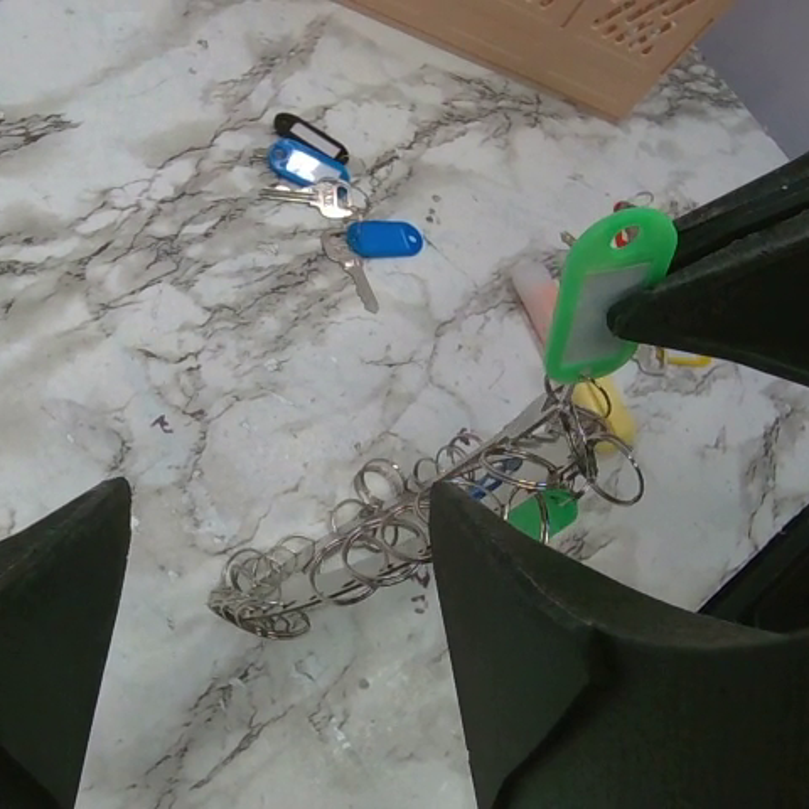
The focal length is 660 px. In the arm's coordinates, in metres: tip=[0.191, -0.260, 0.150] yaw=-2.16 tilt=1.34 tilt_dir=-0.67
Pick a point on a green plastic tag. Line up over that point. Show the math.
Green plastic tag: at (600, 273)
Going straight down, the gripper lands at: (183, 599)
Offset right in the image ≈ 0.051 m
Offset up in the image ≈ 0.035 m
Image right, in the arm's axes = (cos(yaw), sin(yaw)) = (cos(-2.16), sin(-2.16)) = (-0.556, -0.831)
Image up, in the arm's axes = (-sin(yaw), cos(yaw)) = (0.831, -0.556)
Move = offset right × image right + offset up × image up = 0.051 × (-0.556, -0.831) + 0.035 × (0.831, -0.556) = (0.001, -0.062) m
New position = tip + move = (0.191, -0.260) + (0.001, -0.062) = (0.192, -0.322) m
Length of the move = √(0.001² + (-0.062)²) = 0.062 m
Lined up before moving (within 0.02 m)? 0.062 ≥ 0.02, so no
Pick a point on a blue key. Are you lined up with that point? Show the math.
Blue key: at (373, 240)
Going straight down, the gripper lands at: (183, 599)
Offset right in the image ≈ 0.085 m
Offset up in the image ≈ 0.196 m
Image right, in the arm's axes = (cos(yaw), sin(yaw)) = (cos(-2.16), sin(-2.16)) = (-0.556, -0.831)
Image up, in the arm's axes = (-sin(yaw), cos(yaw)) = (0.831, -0.556)
Move = offset right × image right + offset up × image up = 0.085 × (-0.556, -0.831) + 0.196 × (0.831, -0.556) = (0.116, -0.180) m
New position = tip + move = (0.191, -0.260) + (0.116, -0.180) = (0.307, -0.440) m
Length of the move = √(0.116² + (-0.180)²) = 0.214 m
Lined up (within 0.02 m)? 0.214 ≥ 0.02, so no
